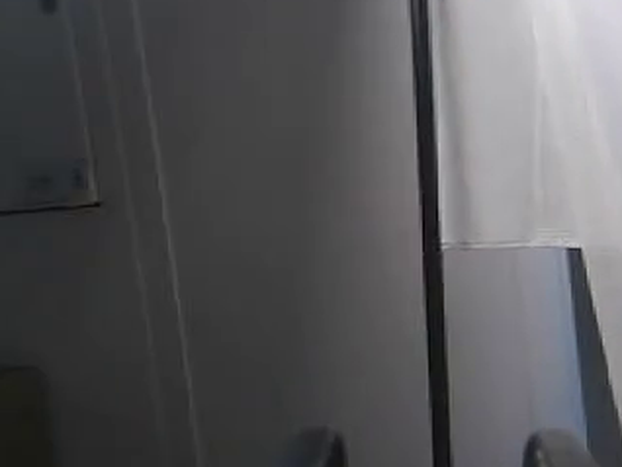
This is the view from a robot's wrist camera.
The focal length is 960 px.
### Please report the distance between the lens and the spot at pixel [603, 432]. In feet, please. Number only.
3.5

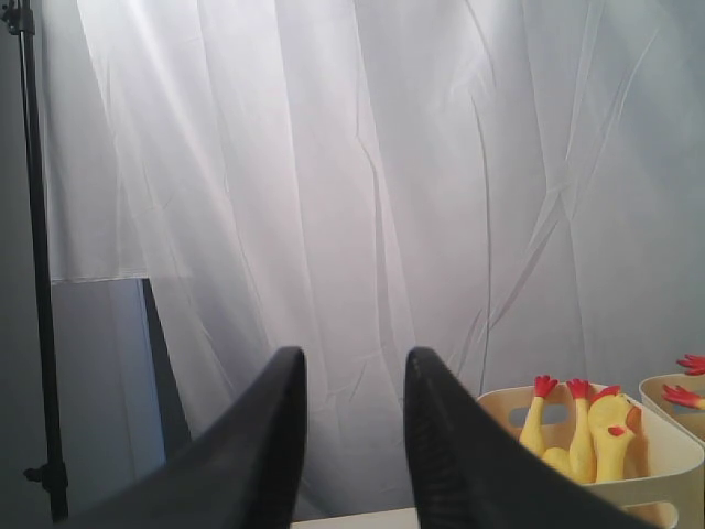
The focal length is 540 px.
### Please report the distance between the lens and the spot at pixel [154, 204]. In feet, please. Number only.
2.9

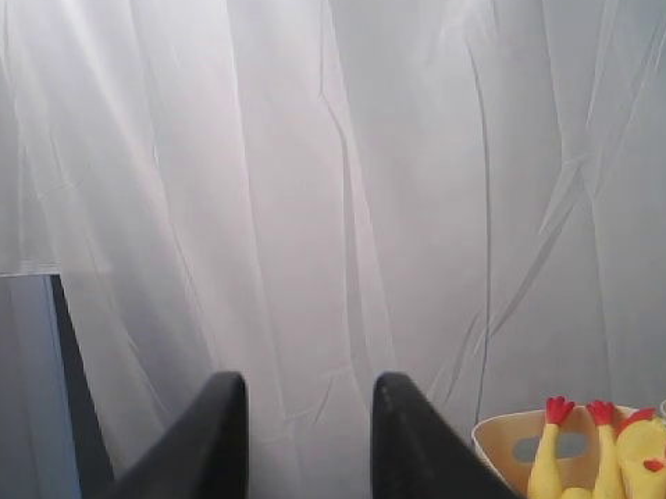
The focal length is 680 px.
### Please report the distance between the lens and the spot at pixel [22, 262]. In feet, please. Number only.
3.0

